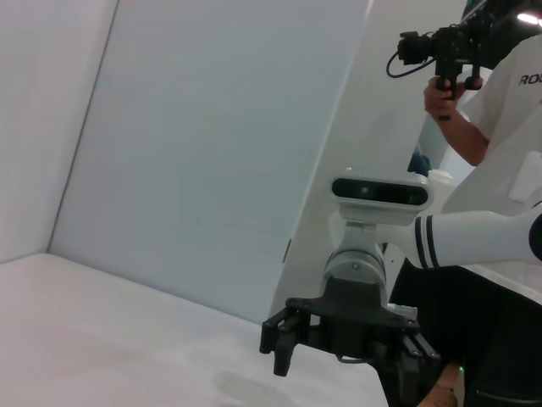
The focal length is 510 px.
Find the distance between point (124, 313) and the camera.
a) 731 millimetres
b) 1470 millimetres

a

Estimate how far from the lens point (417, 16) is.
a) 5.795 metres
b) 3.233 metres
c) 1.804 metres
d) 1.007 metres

c

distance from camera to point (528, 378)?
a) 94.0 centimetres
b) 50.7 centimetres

a

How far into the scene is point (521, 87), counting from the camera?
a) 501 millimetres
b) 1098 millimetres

b

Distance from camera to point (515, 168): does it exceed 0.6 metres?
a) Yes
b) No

a

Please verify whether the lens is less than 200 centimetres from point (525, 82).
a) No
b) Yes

b

